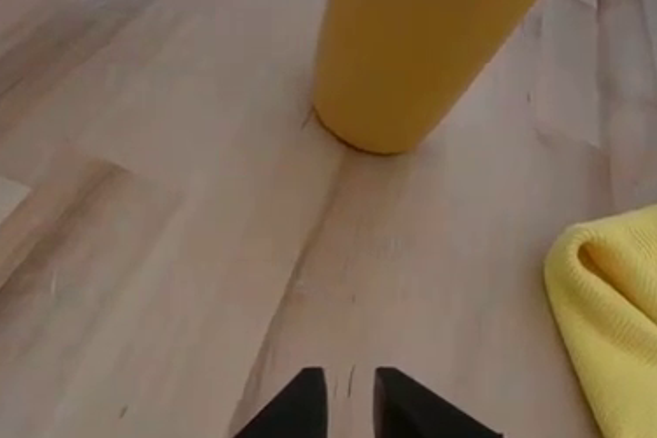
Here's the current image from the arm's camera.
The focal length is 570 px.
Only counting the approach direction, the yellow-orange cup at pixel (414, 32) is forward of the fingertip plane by 12.9 cm.
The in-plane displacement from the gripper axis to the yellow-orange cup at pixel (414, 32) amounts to 2.9 cm to the right and 7.7 cm up.
